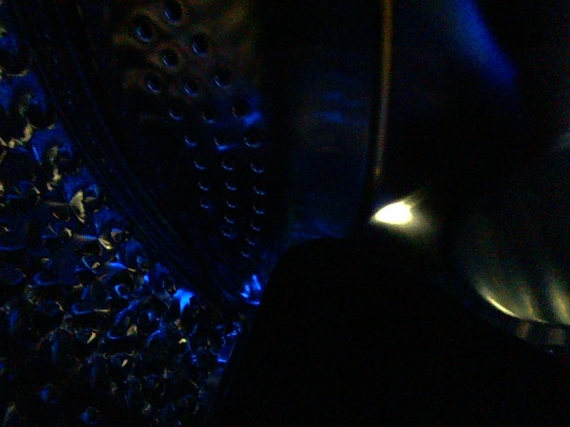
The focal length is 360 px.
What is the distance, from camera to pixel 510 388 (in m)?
0.07

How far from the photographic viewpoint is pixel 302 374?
0.146 feet

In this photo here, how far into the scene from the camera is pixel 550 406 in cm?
7.6

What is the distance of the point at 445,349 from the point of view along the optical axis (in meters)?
0.04

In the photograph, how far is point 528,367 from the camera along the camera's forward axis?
0.264 feet

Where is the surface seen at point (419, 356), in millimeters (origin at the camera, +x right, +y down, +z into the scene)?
(17, 17, 44)

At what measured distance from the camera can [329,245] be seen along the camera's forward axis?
65 millimetres

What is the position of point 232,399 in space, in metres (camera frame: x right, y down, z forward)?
(-0.006, 0.022, 0.043)

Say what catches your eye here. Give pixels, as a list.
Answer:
- steel wall (206, 133)

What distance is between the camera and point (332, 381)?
0.141 feet

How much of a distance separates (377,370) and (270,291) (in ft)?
0.07

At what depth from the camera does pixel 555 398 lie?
0.250 ft
